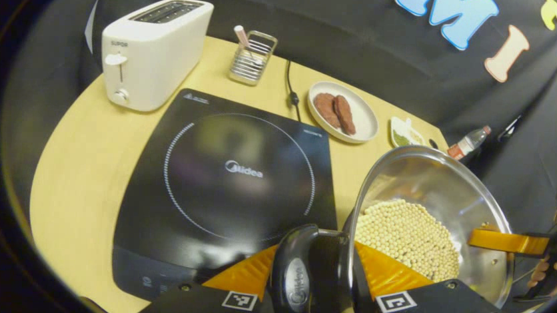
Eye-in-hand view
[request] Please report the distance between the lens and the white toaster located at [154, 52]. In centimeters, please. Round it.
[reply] 24 cm
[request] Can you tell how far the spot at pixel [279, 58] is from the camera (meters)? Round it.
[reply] 0.61 m
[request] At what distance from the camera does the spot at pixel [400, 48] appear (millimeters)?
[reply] 527 mm
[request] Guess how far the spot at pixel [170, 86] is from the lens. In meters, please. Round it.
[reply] 0.35 m
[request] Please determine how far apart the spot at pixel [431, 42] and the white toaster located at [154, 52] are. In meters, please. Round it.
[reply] 0.77 m
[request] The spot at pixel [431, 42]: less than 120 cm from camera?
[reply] Yes
